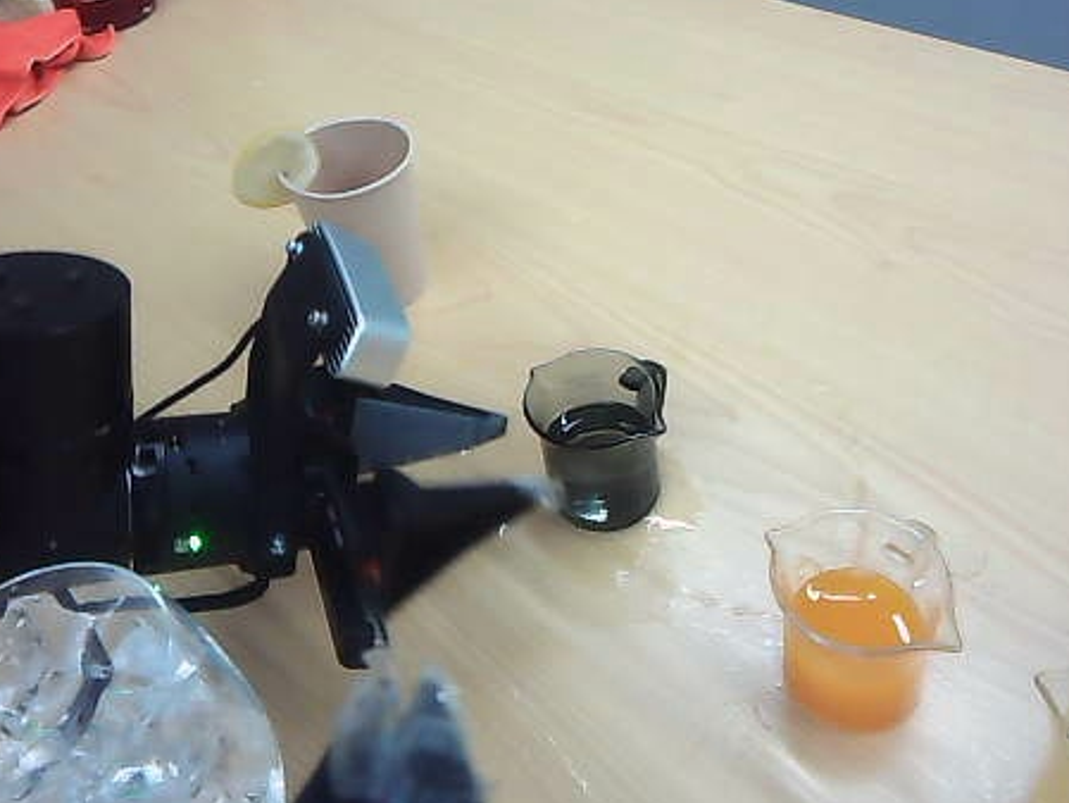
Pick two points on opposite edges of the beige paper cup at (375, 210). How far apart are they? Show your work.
True span ≈ 6.0 cm
Endpoints: (305, 219), (419, 206)
Apparent span = √((419 − 305)² + (219 − 206)²) = 115 px
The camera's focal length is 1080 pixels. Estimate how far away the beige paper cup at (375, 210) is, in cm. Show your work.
Depth = focal length × true span / apparent span = 1080 × 6.0 / 115 = 56.3 cm
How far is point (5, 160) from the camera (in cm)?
81.3
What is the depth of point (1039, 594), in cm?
42.6
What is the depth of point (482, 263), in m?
0.638
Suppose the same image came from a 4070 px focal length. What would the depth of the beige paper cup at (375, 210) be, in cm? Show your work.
Depth = focal length × true span / apparent span = 4070 × 6.0 / 115 = 212.3 cm
